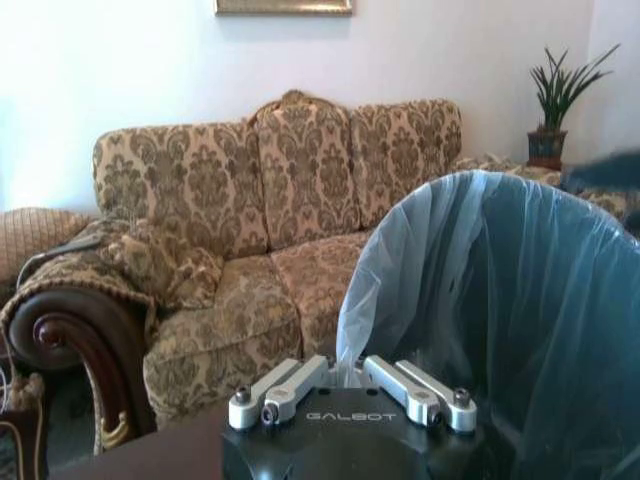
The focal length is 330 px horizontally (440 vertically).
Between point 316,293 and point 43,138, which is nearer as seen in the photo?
point 316,293

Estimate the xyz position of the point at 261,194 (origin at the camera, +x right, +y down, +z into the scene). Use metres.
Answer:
(-0.320, -0.185, 1.691)

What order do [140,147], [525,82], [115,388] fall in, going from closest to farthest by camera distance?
[115,388] → [140,147] → [525,82]

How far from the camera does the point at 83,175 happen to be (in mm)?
1671

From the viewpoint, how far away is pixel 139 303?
1099 mm

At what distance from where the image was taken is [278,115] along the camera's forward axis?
1.722 metres

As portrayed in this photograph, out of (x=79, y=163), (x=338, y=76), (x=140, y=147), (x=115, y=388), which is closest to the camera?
(x=115, y=388)

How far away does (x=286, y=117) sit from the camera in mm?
1725

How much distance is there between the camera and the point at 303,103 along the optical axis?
1798 mm

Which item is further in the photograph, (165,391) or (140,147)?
(140,147)

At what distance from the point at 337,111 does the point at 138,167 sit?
1030 millimetres

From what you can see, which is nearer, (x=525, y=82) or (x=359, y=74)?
(x=359, y=74)

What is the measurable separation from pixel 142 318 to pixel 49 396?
331 millimetres

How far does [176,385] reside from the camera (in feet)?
3.494

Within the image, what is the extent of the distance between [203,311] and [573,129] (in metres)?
3.196

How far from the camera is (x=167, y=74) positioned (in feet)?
5.627

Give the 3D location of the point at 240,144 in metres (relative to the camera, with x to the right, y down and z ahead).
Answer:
(-0.415, -0.368, 1.635)

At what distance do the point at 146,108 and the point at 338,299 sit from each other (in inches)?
51.24

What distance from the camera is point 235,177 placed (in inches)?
64.04

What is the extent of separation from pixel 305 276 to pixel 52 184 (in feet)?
4.440

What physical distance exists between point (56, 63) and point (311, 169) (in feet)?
4.197

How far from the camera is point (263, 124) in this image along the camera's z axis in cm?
170.6

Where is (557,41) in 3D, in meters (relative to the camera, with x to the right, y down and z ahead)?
(1.883, -1.203, 2.582)
